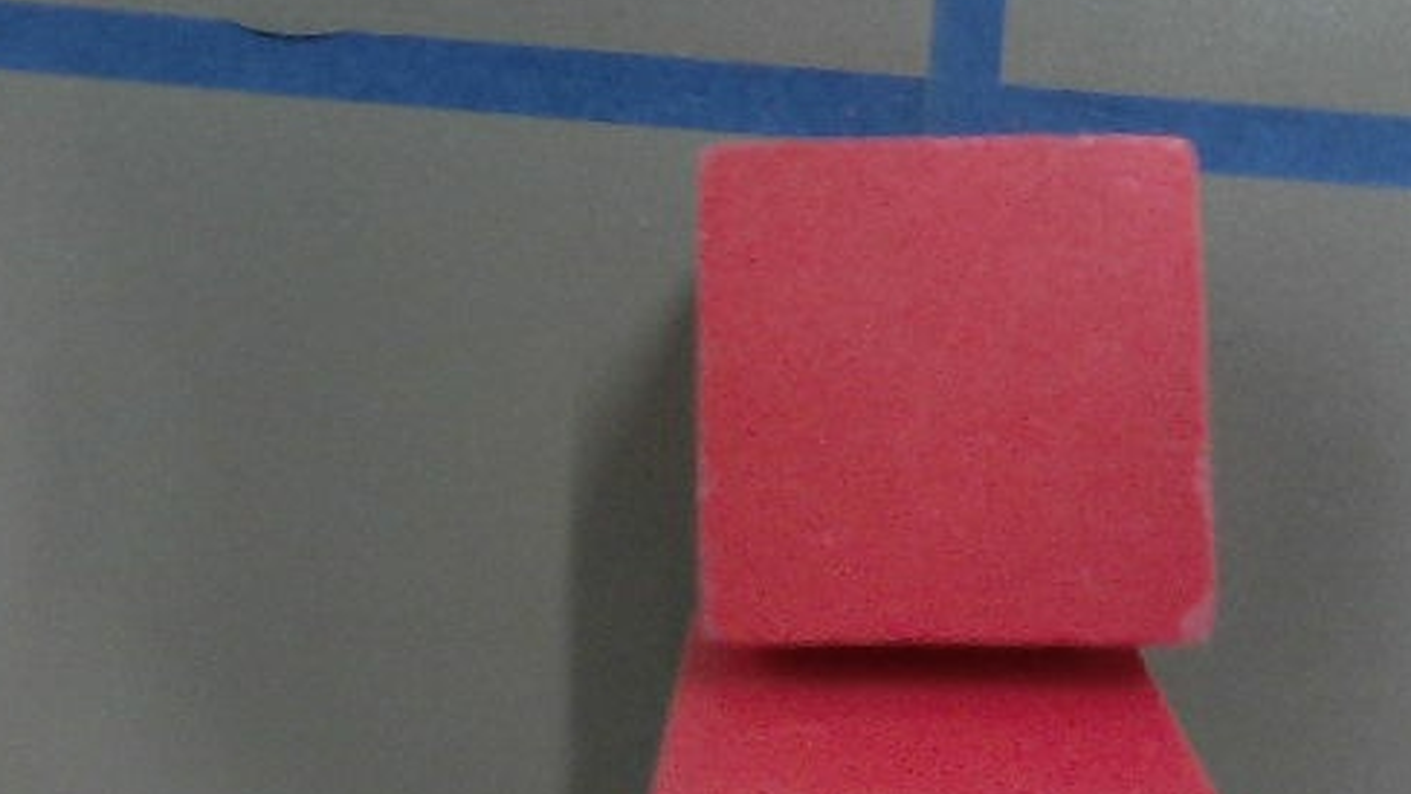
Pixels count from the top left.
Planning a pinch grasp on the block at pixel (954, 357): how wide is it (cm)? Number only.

5.0

